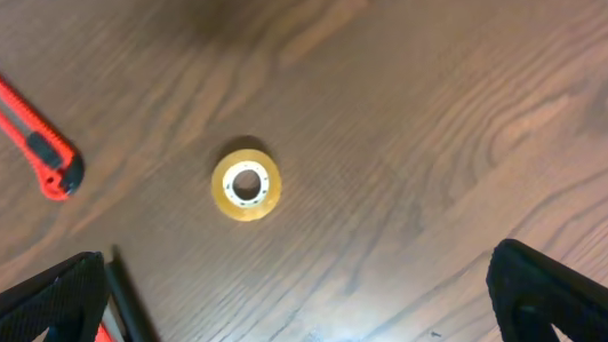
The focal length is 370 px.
**Question:** How far is the box cutter located at column 54, row 158 laterally from where the fingertips are?
a) 18.5 centimeters to the right
b) 18.5 centimeters to the left
**Answer:** b

**Question:** How far is the yellow tape roll located at column 247, row 160 laterally from where the fingertips are?
a) 3.0 centimeters to the left
b) 3.0 centimeters to the right
**Answer:** a

**Question:** Along the tool's pointing axis, how far past the tip is the box cutter located at column 54, row 158?
a) 76.3 centimeters
b) 38.1 centimeters
c) 19.1 centimeters
**Answer:** c

